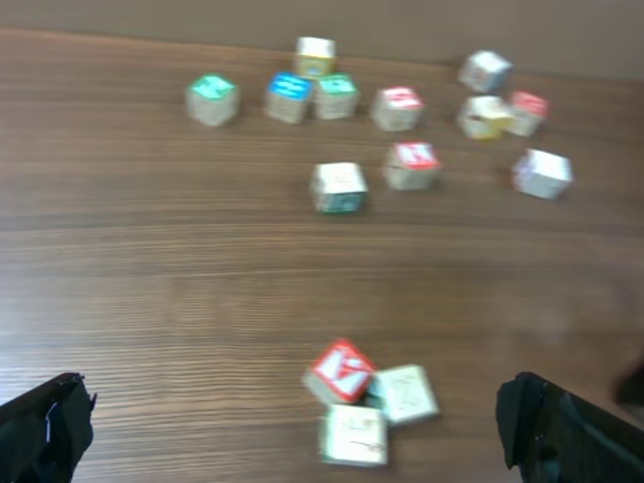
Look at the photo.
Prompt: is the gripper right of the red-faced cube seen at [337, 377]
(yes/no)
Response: No

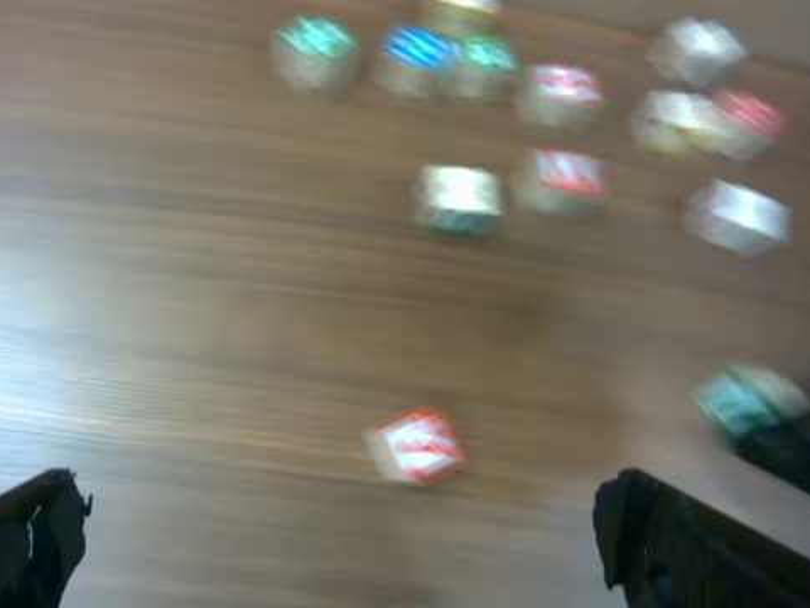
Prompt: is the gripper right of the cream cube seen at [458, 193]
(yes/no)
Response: No

